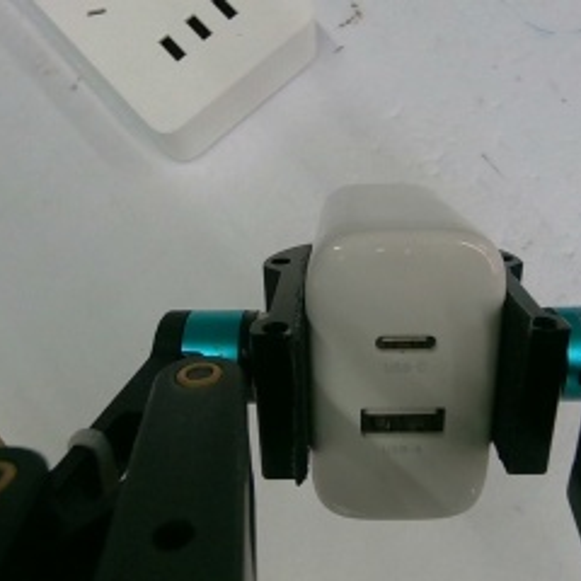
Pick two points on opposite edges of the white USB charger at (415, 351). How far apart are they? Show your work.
True size: about 3.2 cm
Opposite edges: (311, 351), (497, 351)
Size in pixels = 497 - 311 = 186 px
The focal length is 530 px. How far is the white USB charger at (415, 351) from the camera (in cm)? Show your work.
Distance = focal length * true size / size in pixels = 530 * 3.2 / 186 = 9.1 cm
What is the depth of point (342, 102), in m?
0.247
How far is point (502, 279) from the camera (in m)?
0.089
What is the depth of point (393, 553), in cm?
21.6
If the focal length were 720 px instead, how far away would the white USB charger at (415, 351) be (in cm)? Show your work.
Distance = focal length * true size / size in pixels = 720 * 3.2 / 186 = 12.4 cm
